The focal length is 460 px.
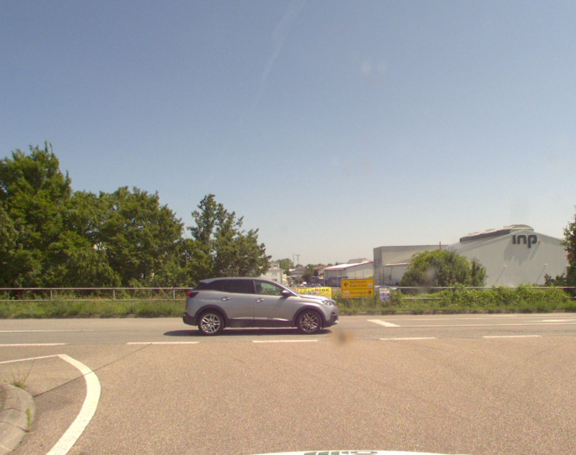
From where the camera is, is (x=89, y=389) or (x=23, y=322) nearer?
(x=89, y=389)

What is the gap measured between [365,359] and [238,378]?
2.63 meters

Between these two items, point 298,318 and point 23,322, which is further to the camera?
point 23,322

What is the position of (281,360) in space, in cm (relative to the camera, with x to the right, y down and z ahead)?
(-10, 245, 840)

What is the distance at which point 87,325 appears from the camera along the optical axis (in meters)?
16.3

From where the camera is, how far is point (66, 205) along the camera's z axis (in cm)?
2878

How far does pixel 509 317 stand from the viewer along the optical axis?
1840 cm

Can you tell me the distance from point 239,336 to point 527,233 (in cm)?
5727

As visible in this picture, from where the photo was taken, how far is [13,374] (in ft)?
25.1

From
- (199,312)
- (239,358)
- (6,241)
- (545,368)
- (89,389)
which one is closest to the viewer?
(89,389)

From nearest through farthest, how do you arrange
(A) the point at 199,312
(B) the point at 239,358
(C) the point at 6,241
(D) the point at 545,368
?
(D) the point at 545,368
(B) the point at 239,358
(A) the point at 199,312
(C) the point at 6,241

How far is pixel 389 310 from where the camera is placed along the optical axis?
2174 centimetres

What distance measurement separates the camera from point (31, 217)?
2643 centimetres

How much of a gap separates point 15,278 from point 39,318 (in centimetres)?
571

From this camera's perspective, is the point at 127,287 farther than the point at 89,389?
Yes

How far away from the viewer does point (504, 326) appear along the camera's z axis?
14.3 m

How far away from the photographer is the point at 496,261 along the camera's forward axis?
58.4 m

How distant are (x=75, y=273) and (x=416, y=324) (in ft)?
63.7

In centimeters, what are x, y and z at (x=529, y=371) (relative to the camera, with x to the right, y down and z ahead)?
(389, 227, 688)

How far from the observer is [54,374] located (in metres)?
7.52

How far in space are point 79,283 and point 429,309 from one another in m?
18.5

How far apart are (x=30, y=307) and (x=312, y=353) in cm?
1984

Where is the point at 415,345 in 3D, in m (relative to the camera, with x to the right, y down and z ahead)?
(2.92, 2.65, 10.06)
